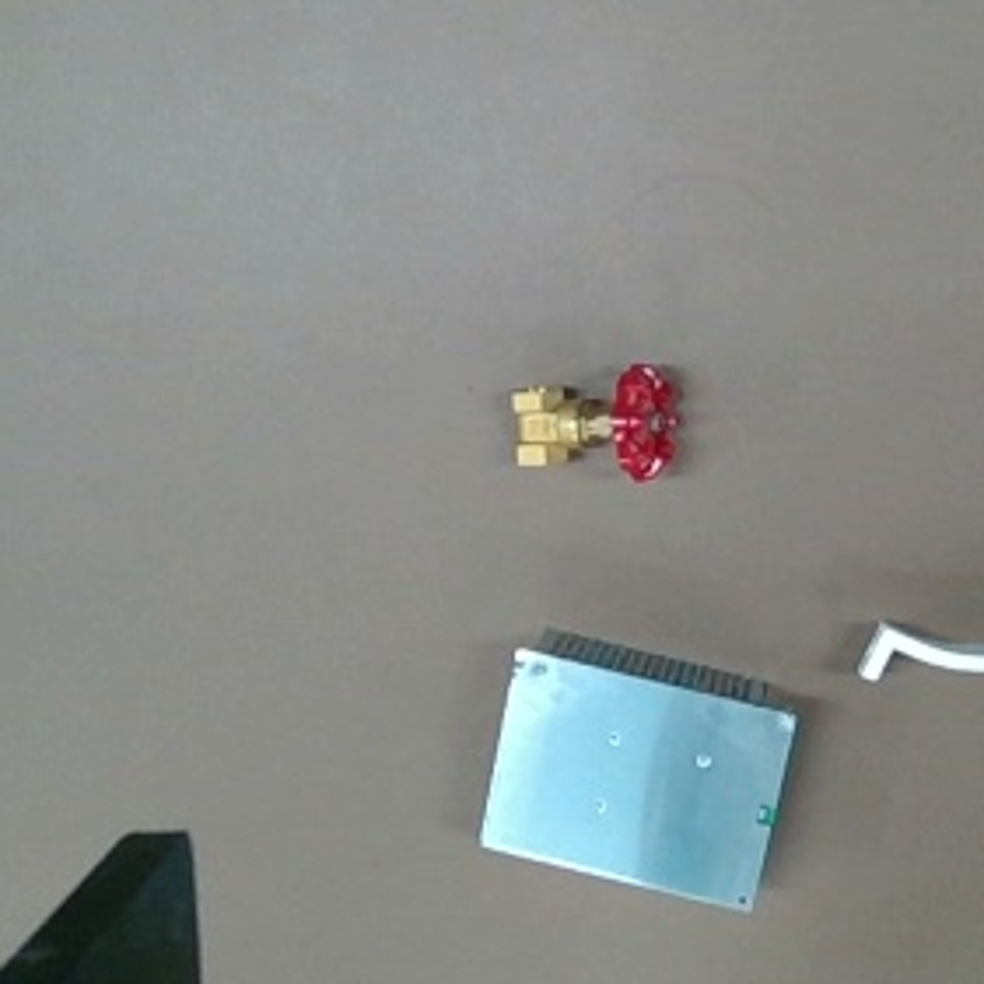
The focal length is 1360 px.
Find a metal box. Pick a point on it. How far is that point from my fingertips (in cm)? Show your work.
Where the fingertips would meet: at (594, 913), depth ≈ 16.4 cm
Metal box: at (642, 761), depth ≈ 61.6 cm
Forward = object depth − fingertip depth = 61.6 − 16.4 = 45.2 cm
Right of the fingertips ≈ -0.7 cm
Down from the fingertips ≈ 10.2 cm
Distance = √(forward² + right² + down²) = √(45.2² + (-0.7)² + 10.2²) = 46.3 cm
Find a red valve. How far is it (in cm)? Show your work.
Pixel: (642, 393)
Edges: (646, 365), (646, 481)
Apparent size = 481 − 365 = 116 px
Physical size ≈ 5.1 cm
Depth = focal length × physical size ÷ apparent size = 1360 × 5.1 ÷ 116 = 59.8 cm
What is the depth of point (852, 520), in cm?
63.0
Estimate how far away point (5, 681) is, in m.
0.68
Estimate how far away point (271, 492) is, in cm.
65.6
